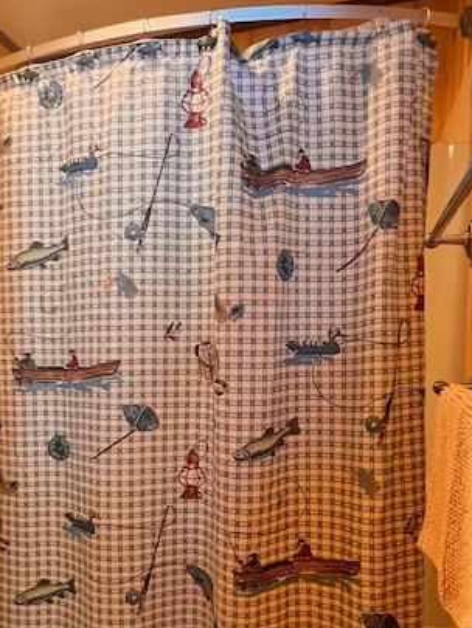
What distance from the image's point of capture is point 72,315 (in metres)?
1.24

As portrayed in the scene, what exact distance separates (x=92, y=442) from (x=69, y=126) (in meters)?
0.78

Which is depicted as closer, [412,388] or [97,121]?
[412,388]

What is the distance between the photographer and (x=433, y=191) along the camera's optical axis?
136cm

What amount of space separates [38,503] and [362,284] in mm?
947

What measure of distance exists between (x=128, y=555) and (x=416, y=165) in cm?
106

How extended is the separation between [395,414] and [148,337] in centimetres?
57

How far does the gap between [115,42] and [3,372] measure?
34.1 inches

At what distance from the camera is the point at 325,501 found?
1088mm

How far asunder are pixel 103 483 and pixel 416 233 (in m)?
0.88

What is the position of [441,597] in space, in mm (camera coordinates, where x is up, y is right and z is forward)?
(-429, 303, 741)

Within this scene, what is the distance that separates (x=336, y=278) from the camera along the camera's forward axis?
1.14 metres

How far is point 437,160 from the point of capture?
1377 millimetres

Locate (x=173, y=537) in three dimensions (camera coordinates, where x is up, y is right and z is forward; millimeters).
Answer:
(-548, -155, 1163)

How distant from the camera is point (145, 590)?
1138mm

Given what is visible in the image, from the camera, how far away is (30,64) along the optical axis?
143 centimetres

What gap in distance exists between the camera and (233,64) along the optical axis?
3.92 ft

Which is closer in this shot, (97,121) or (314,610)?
(314,610)

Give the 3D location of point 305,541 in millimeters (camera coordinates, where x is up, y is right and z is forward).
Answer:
(-511, 149, 1086)

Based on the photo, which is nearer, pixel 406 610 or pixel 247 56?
pixel 406 610

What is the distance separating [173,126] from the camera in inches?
48.8
